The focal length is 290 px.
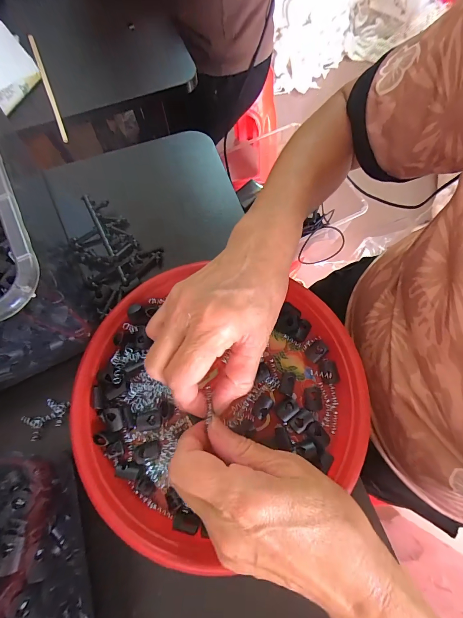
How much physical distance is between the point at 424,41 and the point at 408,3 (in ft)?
6.63

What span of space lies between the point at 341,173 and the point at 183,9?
53.6cm

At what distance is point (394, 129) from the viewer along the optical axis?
0.804ft

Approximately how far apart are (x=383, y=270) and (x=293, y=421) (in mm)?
204

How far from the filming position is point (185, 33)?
56.0 cm

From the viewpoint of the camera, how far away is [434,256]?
241mm

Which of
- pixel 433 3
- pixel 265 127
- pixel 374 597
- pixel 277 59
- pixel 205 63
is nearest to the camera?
pixel 374 597

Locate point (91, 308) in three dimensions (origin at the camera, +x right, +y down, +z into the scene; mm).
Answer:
(-138, 0, 290)

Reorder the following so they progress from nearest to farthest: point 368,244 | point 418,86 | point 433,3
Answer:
1. point 418,86
2. point 368,244
3. point 433,3

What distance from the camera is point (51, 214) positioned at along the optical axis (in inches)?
12.89

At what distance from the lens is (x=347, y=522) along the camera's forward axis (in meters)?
0.16

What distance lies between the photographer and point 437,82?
0.681 feet

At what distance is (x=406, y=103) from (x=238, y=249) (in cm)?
17.8

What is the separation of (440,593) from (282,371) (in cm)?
65.8

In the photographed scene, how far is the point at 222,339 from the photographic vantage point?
0.558 ft

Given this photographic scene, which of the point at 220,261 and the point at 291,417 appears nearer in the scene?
the point at 220,261

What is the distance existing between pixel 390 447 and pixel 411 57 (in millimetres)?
341

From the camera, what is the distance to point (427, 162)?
24.8cm

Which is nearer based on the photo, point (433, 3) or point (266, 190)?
point (266, 190)

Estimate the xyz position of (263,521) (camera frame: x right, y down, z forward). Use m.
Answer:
(0.017, 0.109, 0.151)

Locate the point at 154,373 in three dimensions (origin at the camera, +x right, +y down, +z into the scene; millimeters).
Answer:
(-48, 40, 182)

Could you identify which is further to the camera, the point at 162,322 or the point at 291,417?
the point at 291,417

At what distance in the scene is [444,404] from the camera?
24.3cm
